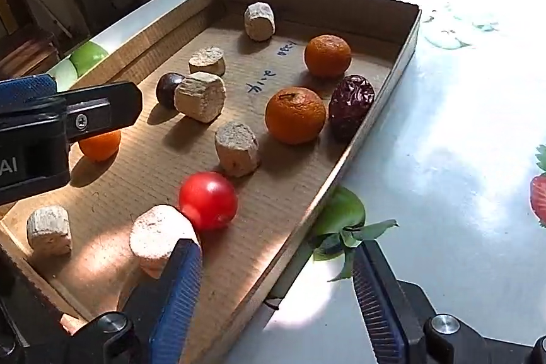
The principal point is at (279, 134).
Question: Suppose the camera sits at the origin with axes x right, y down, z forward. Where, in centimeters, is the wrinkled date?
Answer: (4.6, -2.9, 22.5)

